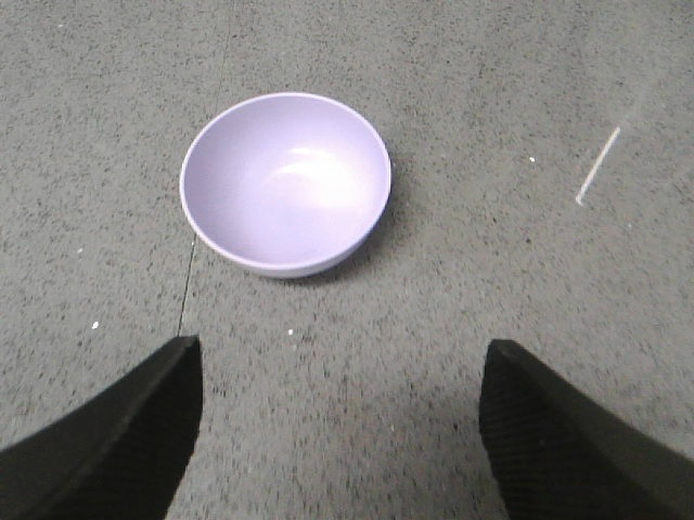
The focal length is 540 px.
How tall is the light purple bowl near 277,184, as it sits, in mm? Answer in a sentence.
It's 58 millimetres tall.

